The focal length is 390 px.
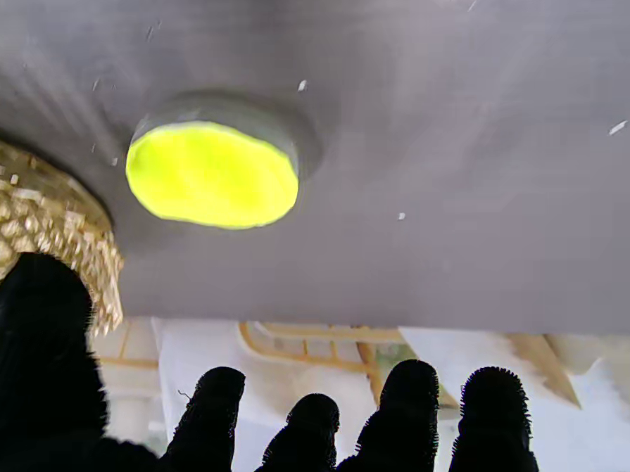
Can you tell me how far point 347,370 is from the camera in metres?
0.50

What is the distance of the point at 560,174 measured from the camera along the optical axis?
0.23m

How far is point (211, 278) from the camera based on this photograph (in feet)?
1.29

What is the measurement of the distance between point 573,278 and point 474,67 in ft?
0.95

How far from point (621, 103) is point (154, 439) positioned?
1.817 feet

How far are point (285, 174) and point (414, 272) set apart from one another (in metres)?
0.20

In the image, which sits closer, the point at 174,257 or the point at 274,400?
the point at 174,257

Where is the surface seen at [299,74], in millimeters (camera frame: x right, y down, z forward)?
(-7, -67, 165)

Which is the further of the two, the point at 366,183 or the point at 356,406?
the point at 356,406

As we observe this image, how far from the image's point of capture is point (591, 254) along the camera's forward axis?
0.33m

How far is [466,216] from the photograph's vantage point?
27.1cm

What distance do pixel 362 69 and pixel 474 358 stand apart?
468 millimetres

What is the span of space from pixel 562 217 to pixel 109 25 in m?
0.28

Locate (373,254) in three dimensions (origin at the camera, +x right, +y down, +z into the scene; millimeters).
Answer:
(47, 16, 328)

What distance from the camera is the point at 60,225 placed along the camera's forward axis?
0.638 ft

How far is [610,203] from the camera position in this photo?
0.26 meters

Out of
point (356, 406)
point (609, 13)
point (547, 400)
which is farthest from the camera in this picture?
point (547, 400)

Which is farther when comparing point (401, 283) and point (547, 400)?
point (547, 400)

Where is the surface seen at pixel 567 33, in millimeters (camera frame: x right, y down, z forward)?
(89, -72, 153)

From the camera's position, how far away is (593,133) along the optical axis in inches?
7.92

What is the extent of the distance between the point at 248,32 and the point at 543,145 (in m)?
0.15

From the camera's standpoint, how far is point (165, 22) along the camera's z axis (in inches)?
5.56

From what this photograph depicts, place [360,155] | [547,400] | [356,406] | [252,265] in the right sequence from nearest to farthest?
[360,155] < [252,265] < [356,406] < [547,400]
